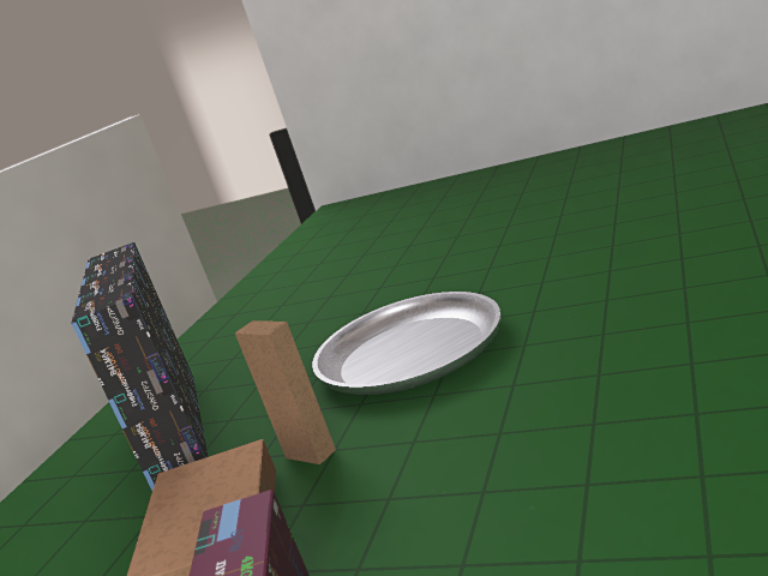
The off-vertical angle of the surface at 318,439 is 0 deg.
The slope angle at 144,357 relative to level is 90 deg.
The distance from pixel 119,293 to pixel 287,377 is 0.130 metres.
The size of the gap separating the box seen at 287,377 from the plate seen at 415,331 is 0.048 metres.
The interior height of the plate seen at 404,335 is 0.014 metres.
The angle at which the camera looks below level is 19 deg.
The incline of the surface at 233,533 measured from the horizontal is 0 deg.
